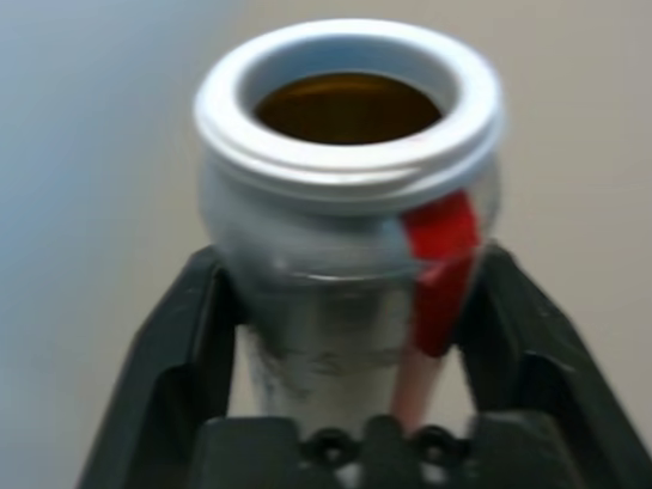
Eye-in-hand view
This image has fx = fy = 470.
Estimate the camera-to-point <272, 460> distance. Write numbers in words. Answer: Sixty-one millimetres.
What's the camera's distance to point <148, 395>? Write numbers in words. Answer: Seventy-four millimetres.
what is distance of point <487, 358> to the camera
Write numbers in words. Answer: Ninety-two millimetres.
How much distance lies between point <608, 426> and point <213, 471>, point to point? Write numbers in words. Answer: Fifty-six millimetres.
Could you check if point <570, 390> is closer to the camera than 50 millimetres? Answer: No.
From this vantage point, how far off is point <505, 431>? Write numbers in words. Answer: Sixty-four millimetres.
